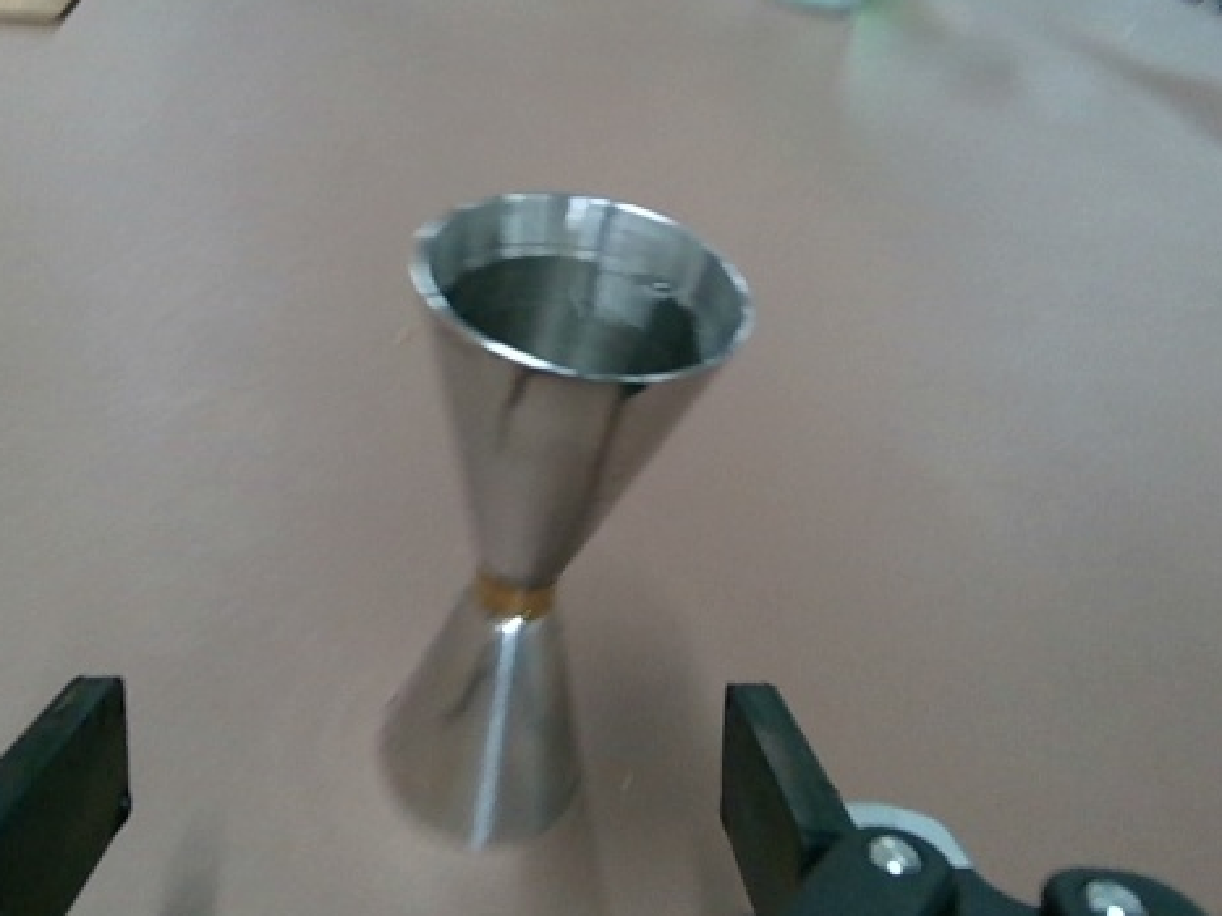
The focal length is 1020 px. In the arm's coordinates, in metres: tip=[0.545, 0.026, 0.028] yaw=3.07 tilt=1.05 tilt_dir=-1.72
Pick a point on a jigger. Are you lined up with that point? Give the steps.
Jigger: at (556, 490)
Going straight down, the gripper lands at: (428, 700)
Offset right in the image ~ 0.015 m
Offset up in the image ~ 0.005 m
Image right, in the arm's axes = (cos(yaw), sin(yaw)) = (cos(3.07), sin(3.07)) = (-0.997, 0.072)
Image up, in the arm's axes = (-sin(yaw), cos(yaw)) = (-0.072, -0.997)
Move = offset right * image right + offset up * image up = 0.015 * (-0.997, 0.072) + 0.005 * (-0.072, -0.997) = (-0.015, -0.004) m
New position = tip + move = (0.545, 0.026) + (-0.015, -0.004) = (0.530, 0.022) m
Length of the move = sqrt((-0.015)**2 + (-0.004)**2) = 0.016 m
Lined up (within 0.02 m)? 0.016 < 0.02, so yes
